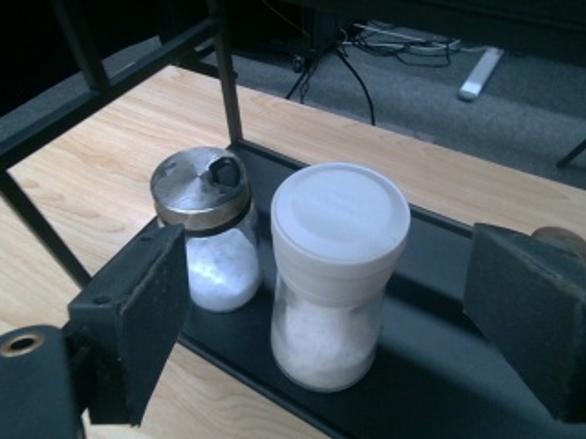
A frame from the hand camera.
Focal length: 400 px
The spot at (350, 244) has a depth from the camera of 143 mm.
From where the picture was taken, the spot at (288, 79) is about 1753 mm away.
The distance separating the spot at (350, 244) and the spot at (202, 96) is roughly 382 mm.
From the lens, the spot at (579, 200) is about 359 mm away.
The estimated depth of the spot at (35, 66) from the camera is 1253 mm.
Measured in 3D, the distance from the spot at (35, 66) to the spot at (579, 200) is 1477 mm.
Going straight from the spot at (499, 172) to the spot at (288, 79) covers 1499 mm.
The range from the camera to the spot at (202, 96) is 468 mm.
